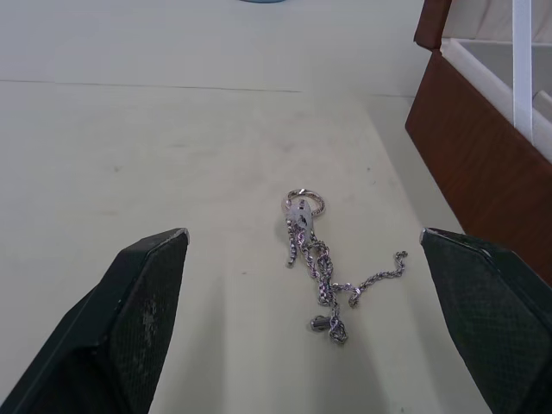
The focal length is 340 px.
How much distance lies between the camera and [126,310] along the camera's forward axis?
0.062 metres

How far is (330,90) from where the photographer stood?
266mm

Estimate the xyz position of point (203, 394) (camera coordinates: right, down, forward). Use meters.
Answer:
(-0.023, 0.060, 0.108)

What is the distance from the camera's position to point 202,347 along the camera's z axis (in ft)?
0.393

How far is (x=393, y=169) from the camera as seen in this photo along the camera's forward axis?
0.201 metres

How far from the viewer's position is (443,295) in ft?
0.288

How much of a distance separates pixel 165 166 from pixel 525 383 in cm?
17.5

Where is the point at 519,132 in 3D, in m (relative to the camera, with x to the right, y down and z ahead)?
(0.098, -0.030, 0.135)

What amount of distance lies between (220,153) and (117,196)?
0.061 meters

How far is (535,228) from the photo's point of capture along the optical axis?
12.4cm

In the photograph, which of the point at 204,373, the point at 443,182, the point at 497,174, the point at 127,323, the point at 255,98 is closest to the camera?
the point at 127,323

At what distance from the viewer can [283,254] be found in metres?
0.152

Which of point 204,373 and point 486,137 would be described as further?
point 486,137

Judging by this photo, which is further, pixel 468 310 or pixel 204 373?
pixel 204 373

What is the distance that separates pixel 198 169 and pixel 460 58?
0.150 m

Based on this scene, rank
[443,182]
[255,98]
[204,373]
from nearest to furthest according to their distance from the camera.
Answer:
1. [204,373]
2. [443,182]
3. [255,98]

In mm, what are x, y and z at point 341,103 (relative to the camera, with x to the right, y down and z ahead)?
(49, -77, 253)

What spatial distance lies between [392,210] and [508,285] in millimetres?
113

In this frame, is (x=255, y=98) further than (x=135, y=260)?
Yes

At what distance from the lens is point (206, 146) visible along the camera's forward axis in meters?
0.205

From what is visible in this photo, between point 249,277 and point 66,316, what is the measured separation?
0.087 m

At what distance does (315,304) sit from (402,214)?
0.072 metres

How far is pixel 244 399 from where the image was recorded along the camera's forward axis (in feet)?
0.356
